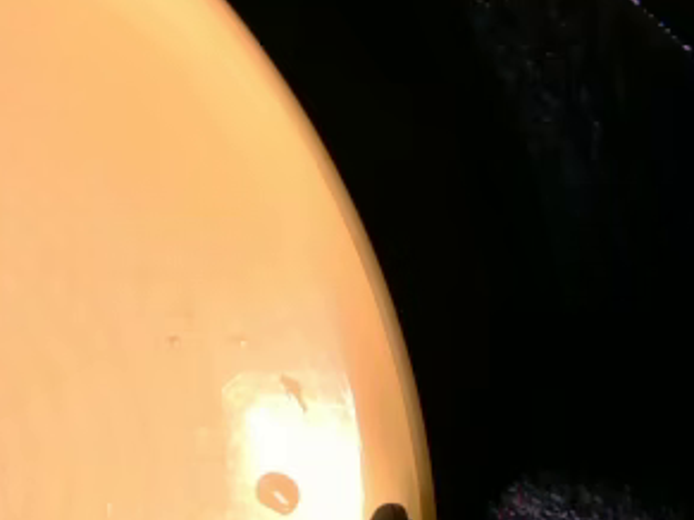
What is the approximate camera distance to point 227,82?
0.100 metres

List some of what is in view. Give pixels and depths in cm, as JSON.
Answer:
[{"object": "yellow plate", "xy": [8, 332], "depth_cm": 11.5}]

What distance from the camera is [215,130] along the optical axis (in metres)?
0.100

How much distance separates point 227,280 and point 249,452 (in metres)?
0.023

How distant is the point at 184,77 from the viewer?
0.101 m

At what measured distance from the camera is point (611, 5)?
9.4 centimetres

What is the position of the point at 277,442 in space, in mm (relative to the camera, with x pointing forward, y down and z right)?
(102, 24, -9)

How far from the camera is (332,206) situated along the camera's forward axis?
0.097 m

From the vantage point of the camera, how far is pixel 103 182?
4.19 inches

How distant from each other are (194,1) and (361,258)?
4.0 centimetres

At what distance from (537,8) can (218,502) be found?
0.254 feet

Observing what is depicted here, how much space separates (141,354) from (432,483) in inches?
1.69

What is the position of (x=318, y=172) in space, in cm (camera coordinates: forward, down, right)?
(9.7, -1.1, -0.3)

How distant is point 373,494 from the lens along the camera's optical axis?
99 millimetres

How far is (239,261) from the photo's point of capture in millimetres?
101
